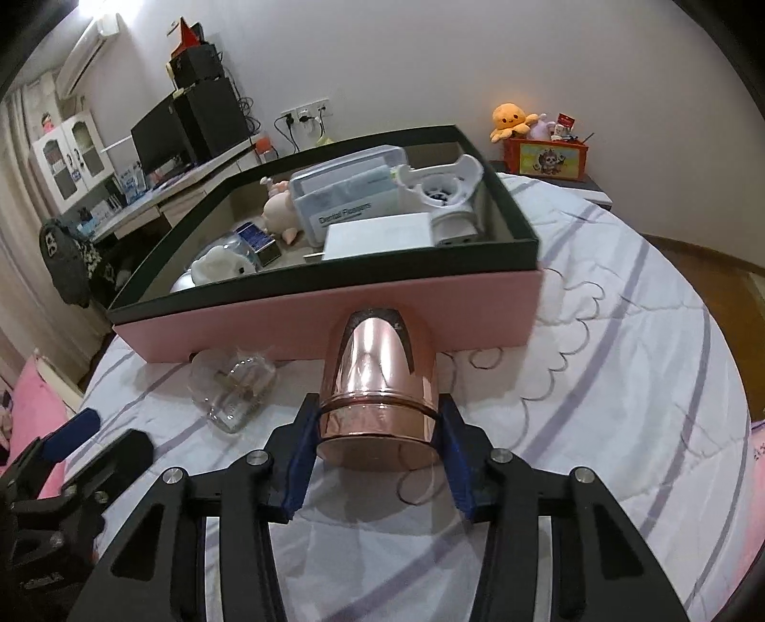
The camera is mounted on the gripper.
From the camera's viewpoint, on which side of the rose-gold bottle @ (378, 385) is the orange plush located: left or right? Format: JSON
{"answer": "right"}
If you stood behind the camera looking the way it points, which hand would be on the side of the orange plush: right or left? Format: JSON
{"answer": "right"}
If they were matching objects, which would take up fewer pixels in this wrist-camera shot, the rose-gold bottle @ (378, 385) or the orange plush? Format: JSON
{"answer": "the orange plush"}
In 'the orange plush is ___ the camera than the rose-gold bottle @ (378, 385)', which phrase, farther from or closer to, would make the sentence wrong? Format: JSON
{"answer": "closer to"}
